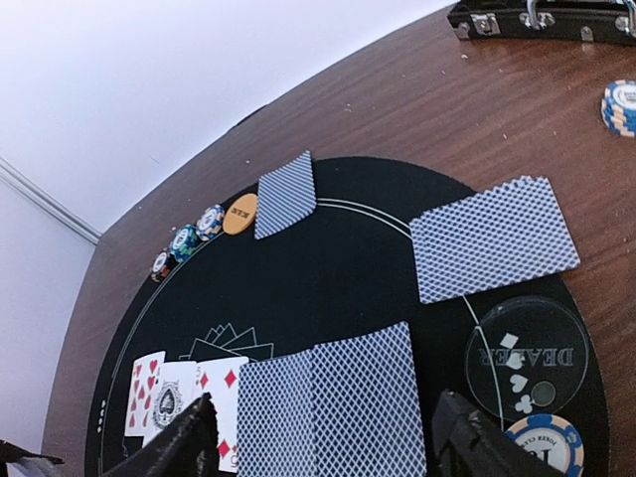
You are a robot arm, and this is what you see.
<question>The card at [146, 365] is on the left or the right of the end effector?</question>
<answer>left</answer>
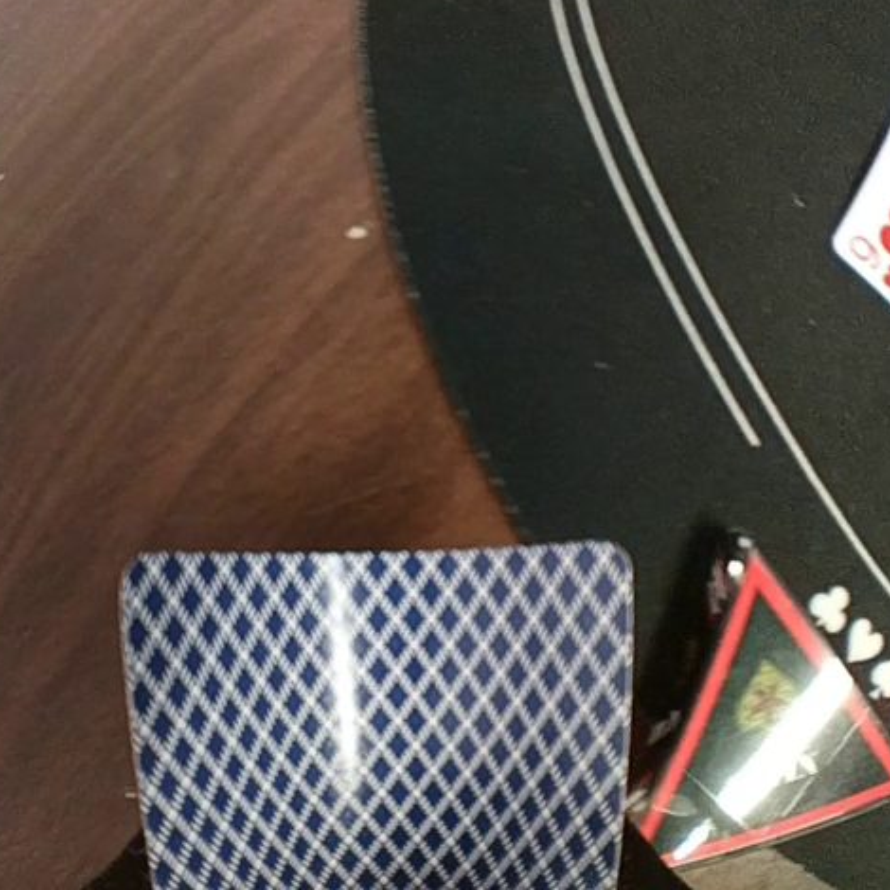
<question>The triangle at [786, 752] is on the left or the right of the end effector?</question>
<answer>right</answer>
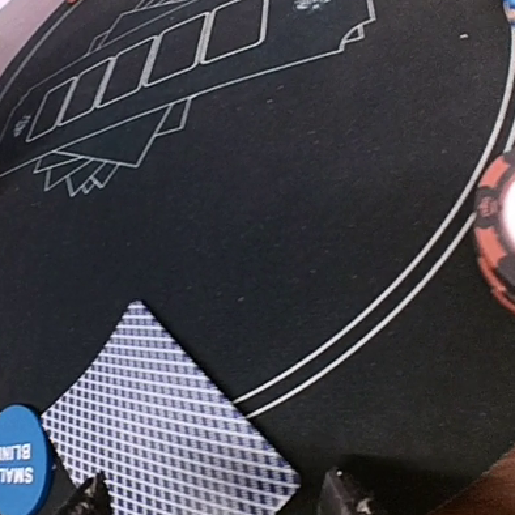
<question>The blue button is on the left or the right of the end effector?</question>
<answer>left</answer>
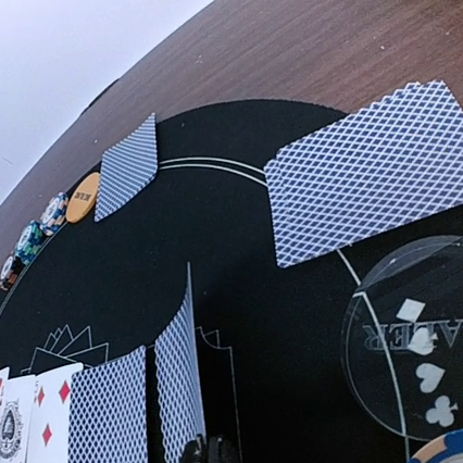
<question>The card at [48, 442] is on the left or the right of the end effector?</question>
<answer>left</answer>
